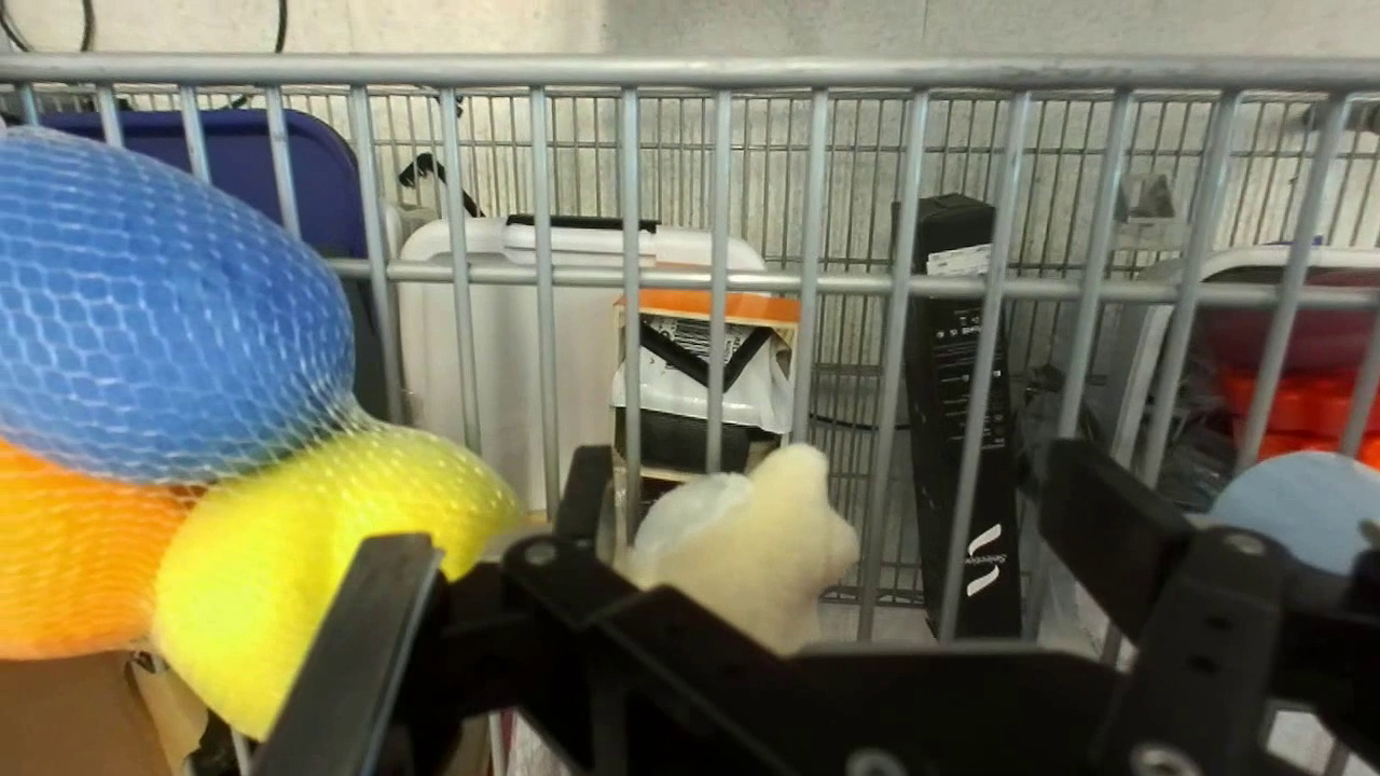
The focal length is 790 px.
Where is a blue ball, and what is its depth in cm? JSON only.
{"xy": [179, 332], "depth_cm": 13.8}
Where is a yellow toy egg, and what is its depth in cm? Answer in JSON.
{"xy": [385, 481], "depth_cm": 16.0}
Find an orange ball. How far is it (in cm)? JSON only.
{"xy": [88, 529], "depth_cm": 15.8}
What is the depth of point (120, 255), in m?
0.137
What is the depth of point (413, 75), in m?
0.171
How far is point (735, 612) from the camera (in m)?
0.166
